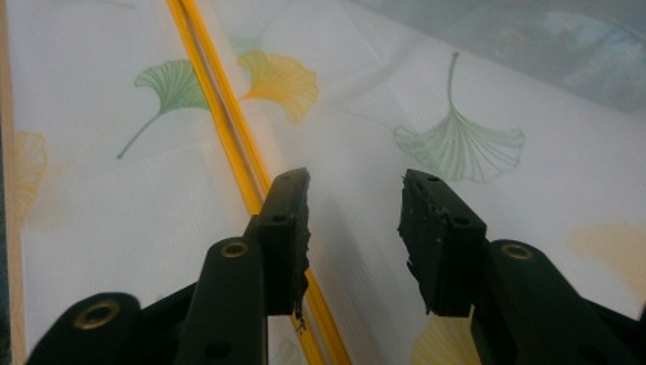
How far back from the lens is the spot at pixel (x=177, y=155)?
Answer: Close to 14.8 centimetres.
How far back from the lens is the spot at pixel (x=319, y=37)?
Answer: Close to 17.9 centimetres.
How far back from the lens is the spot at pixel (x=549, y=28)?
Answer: Close to 18.0 centimetres.
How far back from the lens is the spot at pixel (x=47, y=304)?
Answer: Close to 12.1 centimetres.
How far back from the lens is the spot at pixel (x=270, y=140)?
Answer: Close to 15.1 centimetres.
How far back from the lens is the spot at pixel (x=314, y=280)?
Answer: Close to 12.5 centimetres.
